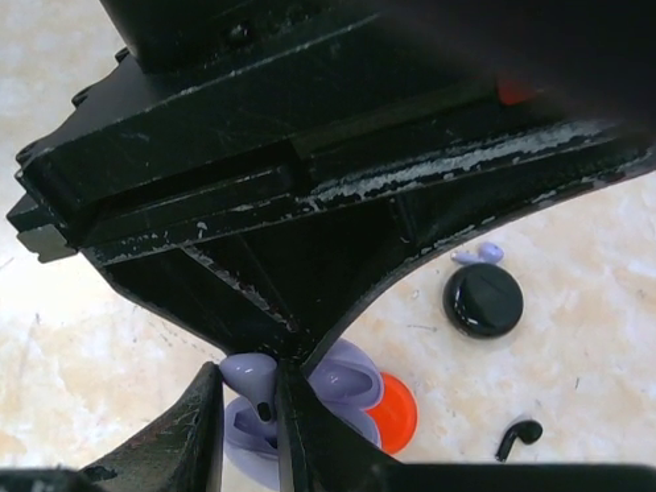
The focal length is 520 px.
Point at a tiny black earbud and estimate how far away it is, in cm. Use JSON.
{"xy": [525, 431], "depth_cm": 30.6}
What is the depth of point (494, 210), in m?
0.08
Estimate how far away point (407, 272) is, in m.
0.10
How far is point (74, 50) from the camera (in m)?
0.37
